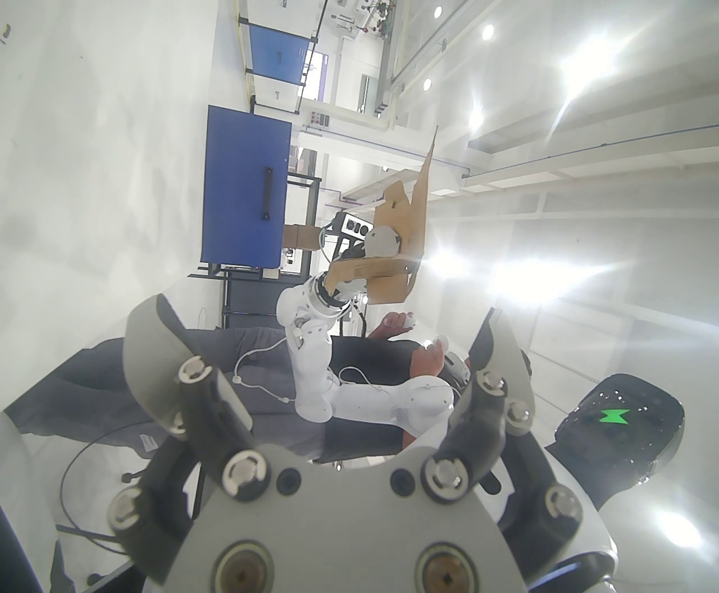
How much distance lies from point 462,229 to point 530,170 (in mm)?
1741

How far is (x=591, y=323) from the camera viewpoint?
399.8cm

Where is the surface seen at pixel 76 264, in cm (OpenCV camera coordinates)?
(-22.4, -2.6, 20.8)

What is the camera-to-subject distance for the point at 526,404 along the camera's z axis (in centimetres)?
8.0

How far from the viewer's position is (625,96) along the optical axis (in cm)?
319.4

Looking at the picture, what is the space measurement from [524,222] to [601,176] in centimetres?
127.8

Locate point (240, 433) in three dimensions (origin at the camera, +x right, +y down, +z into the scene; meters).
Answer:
(-0.029, 0.036, 0.070)

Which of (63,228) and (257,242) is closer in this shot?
(63,228)

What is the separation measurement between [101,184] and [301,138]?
628.0cm

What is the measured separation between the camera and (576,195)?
4.213m

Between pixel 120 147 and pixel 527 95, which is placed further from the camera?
pixel 527 95

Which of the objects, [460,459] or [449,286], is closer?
[460,459]

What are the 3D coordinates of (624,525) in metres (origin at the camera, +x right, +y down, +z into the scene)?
(0.502, 0.418, 0.422)

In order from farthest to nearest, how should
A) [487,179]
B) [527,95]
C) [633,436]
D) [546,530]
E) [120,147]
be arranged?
1. [487,179]
2. [527,95]
3. [633,436]
4. [120,147]
5. [546,530]

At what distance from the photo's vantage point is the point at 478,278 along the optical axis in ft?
17.981

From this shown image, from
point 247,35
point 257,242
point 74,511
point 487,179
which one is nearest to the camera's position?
point 257,242

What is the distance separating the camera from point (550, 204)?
4545 millimetres

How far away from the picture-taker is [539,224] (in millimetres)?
4665

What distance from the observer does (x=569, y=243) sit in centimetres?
427.8

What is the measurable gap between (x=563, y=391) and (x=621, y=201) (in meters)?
3.041

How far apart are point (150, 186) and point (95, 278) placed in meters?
0.159

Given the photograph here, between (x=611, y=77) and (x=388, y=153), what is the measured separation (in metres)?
3.611

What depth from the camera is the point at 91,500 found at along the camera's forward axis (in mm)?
1196
